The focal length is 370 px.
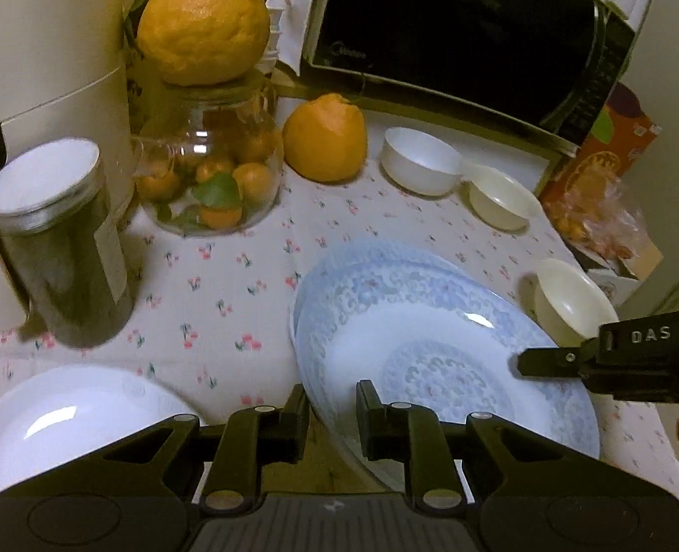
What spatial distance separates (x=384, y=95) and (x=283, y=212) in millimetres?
233

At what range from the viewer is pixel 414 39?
33.8 centimetres

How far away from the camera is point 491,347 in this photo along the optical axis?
0.193m

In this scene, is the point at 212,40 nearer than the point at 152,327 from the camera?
Yes

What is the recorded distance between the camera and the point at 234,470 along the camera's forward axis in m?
0.065

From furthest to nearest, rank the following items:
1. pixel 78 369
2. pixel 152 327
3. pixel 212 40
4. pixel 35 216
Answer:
pixel 152 327 > pixel 212 40 > pixel 78 369 > pixel 35 216

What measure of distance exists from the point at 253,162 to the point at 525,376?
0.911 ft

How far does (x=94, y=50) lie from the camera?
165 mm

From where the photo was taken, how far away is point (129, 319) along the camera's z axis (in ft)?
0.741

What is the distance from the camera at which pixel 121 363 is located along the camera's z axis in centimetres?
20.3

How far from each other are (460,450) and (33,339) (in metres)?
0.270

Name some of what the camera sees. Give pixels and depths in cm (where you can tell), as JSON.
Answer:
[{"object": "white appliance", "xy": [28, 53]}, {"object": "plain white plate", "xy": [63, 425], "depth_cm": 15.3}, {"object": "loose orange", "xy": [326, 137], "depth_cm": 35.8}, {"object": "dark jar", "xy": [58, 246], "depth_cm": 14.8}, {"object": "large blue-patterned plate", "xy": [445, 366]}, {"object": "microwave", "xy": [460, 38], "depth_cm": 33.9}]

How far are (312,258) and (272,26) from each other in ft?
0.802

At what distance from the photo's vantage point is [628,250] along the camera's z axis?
0.603 meters

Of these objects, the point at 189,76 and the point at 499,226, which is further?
the point at 499,226

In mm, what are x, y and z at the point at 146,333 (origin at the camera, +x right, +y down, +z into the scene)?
(-131, 37, 223)

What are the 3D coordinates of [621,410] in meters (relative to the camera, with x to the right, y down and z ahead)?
(0.292, 0.130, 0.277)

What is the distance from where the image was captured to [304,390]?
0.130 metres
